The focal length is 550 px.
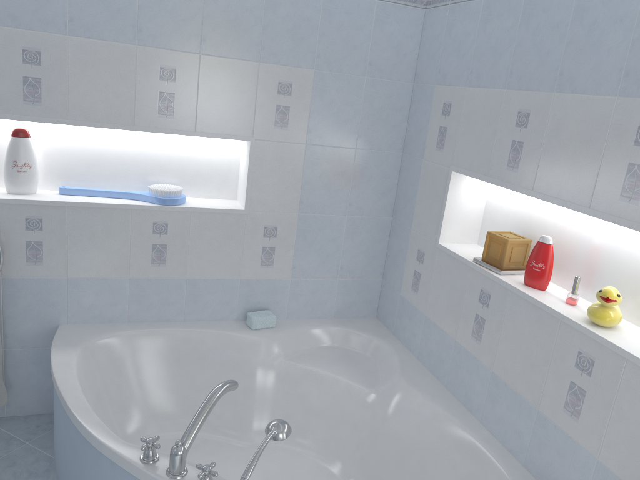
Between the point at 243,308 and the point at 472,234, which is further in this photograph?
the point at 243,308

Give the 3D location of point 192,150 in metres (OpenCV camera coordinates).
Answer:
(-0.60, -0.42, 2.61)

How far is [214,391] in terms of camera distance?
1730 millimetres

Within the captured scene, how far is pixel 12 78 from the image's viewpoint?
2133 mm

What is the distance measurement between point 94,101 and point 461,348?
70.3 inches

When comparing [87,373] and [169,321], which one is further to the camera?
[169,321]

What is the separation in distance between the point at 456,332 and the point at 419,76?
1.20 metres

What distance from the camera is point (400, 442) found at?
2.21 metres

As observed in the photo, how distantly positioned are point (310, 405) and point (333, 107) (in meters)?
1.37

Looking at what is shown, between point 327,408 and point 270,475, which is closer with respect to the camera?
point 270,475

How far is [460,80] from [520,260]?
781 millimetres

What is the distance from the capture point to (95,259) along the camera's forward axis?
2425 mm

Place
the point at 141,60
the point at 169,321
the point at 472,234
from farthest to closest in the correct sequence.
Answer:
the point at 169,321
the point at 472,234
the point at 141,60

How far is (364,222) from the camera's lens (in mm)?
2787

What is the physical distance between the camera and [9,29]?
208cm

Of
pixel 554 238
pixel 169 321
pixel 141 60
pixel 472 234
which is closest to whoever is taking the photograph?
pixel 554 238

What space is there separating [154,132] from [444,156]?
1.31 metres

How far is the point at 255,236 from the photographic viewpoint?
2.63m

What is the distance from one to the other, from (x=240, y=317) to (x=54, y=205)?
975 mm

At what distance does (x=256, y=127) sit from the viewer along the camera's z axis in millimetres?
2481

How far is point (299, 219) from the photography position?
267 cm

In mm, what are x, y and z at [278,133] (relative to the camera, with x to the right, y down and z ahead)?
(-189, -484, 2519)

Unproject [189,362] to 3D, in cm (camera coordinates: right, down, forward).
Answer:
(-60, 57, 255)
